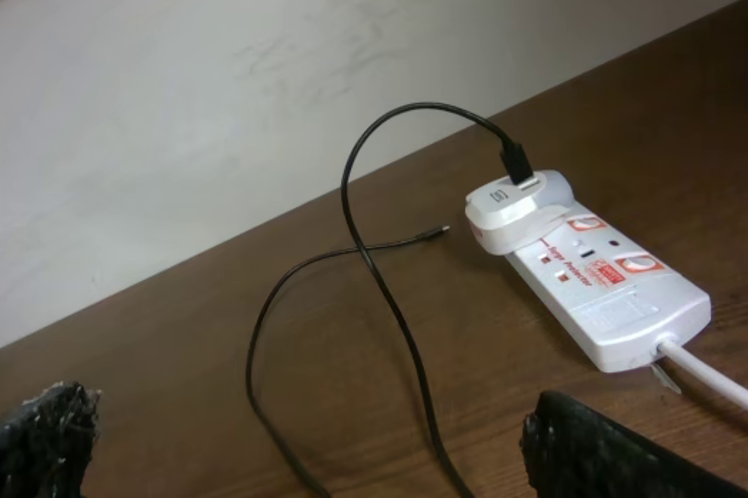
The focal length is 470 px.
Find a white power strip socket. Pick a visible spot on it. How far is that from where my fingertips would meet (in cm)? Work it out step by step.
Where the fingertips would meet: pixel (313, 410), depth ≈ 9.5 cm
White power strip socket: pixel (618, 297), depth ≈ 26.0 cm
Ahead = object depth - fingertip depth = 26.0 - 9.5 = 16.5 cm
Right of the fingertips ≈ 17.3 cm
Down from the fingertips ≈ -0.2 cm
Straight-line distance = √(ahead² + right² + down²) = √(16.5² + 17.3² + (-0.2)²) = 23.9 cm
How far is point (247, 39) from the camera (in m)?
0.533
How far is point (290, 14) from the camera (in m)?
0.525
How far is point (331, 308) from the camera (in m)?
0.413
